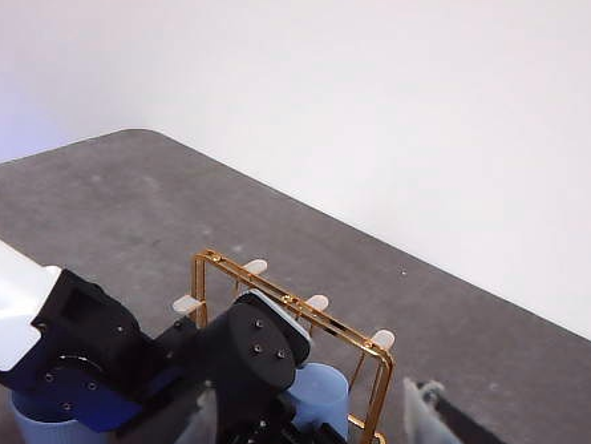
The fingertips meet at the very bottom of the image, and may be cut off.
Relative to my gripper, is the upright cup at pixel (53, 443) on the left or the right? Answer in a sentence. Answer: Aligning the TCP with the upright cup at pixel (53, 443) requires a shift to the left.
